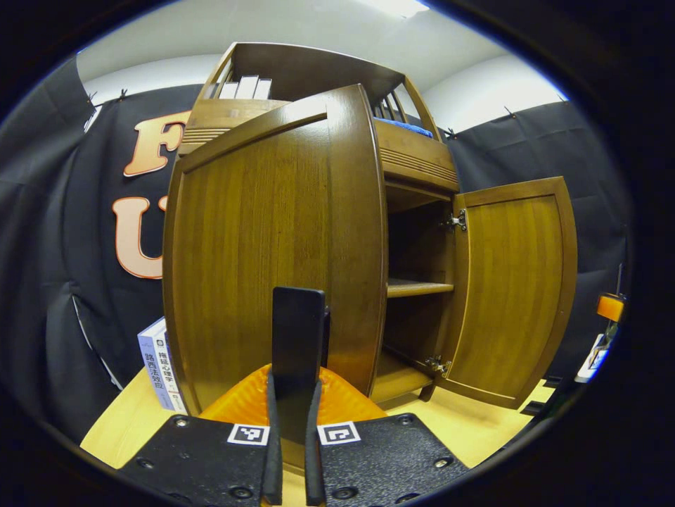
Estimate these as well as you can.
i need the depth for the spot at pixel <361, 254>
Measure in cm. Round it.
Depth: 14 cm.
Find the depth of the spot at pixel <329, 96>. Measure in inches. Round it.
Around 6 in.
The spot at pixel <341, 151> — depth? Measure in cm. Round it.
Depth: 15 cm.
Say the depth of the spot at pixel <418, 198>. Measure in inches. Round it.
That's 18 in.
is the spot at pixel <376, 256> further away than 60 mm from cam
Yes.
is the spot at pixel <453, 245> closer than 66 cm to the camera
Yes.
